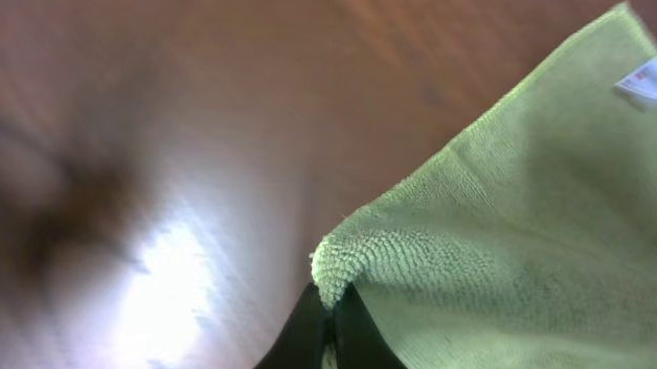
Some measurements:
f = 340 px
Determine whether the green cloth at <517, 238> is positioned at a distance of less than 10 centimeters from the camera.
nope
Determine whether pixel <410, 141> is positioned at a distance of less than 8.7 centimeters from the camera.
nope
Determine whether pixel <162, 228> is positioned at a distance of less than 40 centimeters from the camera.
yep
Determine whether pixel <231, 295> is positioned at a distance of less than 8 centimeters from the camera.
nope
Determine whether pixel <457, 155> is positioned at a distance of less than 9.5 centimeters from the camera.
nope
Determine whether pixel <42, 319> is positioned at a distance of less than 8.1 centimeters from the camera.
nope
